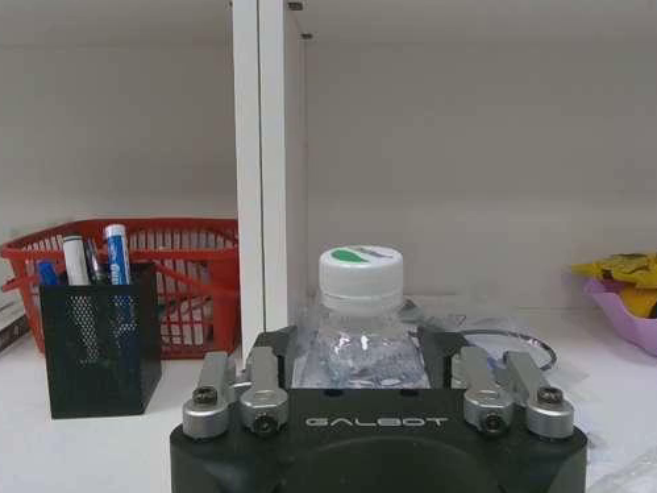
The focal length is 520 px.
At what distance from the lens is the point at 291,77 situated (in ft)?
1.45

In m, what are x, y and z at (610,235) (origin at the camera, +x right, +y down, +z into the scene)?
(0.355, -0.014, 0.643)

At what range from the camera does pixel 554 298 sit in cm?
66.5

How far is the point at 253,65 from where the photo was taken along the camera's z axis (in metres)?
0.38

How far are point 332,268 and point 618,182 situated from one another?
0.57m

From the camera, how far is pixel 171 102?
0.62 metres

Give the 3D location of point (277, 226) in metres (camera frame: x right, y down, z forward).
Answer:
(-0.041, -0.016, 0.411)

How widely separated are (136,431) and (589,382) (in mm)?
391

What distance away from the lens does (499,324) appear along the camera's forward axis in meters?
0.54

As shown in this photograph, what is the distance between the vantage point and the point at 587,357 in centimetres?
52.4

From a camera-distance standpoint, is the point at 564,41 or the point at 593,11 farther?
the point at 564,41

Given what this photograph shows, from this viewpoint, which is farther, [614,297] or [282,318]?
[614,297]

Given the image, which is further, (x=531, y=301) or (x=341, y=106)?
(x=531, y=301)

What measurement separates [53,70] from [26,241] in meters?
0.22

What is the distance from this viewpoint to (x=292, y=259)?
0.46 m

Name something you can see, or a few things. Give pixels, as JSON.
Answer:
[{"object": "clear bottle", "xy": [361, 335]}]

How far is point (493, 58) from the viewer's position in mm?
599

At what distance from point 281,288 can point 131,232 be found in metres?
0.31
